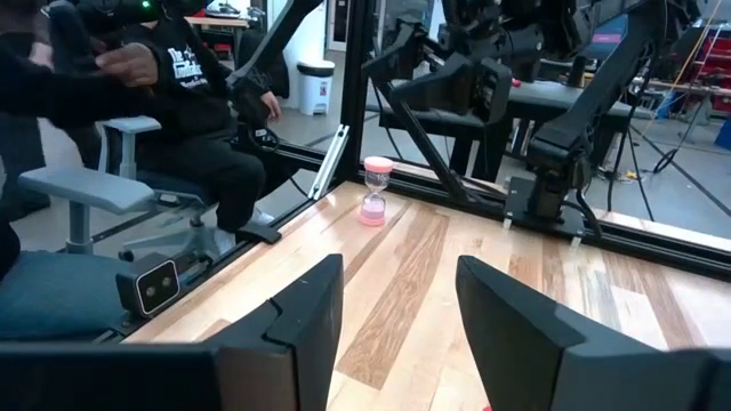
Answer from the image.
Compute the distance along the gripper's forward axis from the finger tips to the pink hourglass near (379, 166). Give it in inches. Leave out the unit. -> 17.1
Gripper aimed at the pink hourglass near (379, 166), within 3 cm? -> No.
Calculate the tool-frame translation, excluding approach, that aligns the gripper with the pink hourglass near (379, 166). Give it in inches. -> right 0.4, down 3.2
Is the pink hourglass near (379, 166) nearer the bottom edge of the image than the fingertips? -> No.
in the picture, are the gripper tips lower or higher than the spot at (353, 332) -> Higher.
